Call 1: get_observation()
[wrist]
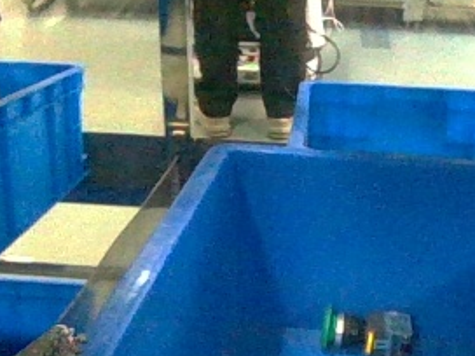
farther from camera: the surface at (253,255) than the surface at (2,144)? no
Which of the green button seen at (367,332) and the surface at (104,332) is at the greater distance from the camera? the green button seen at (367,332)
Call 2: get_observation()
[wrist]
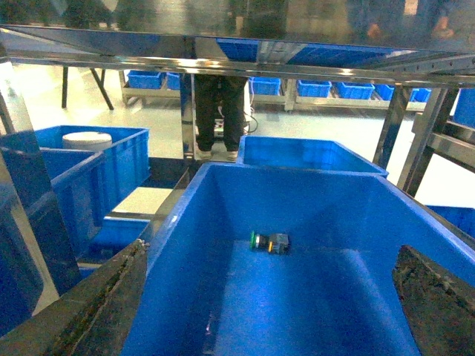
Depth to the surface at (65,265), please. 30.1 centimeters
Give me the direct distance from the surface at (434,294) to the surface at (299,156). 96.7 centimeters
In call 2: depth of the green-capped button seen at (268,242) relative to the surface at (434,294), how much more 52.9 centimeters
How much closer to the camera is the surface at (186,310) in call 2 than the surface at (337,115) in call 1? 60.2 centimeters
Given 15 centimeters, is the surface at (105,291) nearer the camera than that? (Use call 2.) yes
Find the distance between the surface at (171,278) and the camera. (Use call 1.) 39.9 centimeters
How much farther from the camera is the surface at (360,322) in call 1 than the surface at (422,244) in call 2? 20.3 centimeters
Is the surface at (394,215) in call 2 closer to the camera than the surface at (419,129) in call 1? yes
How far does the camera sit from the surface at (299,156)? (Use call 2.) 102.9 centimeters
